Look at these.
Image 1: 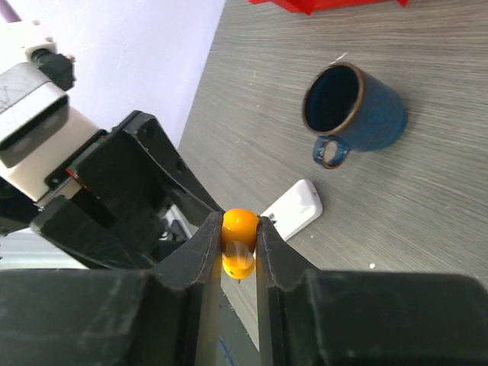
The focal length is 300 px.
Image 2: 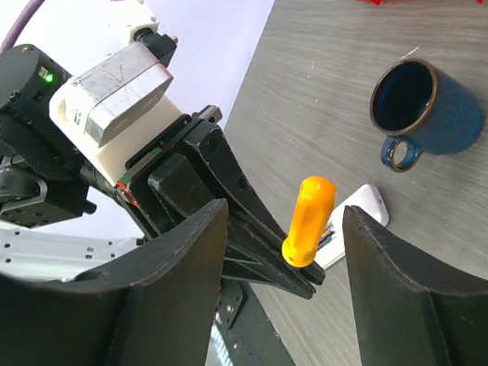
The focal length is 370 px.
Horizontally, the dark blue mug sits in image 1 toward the right.
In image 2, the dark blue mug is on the right.
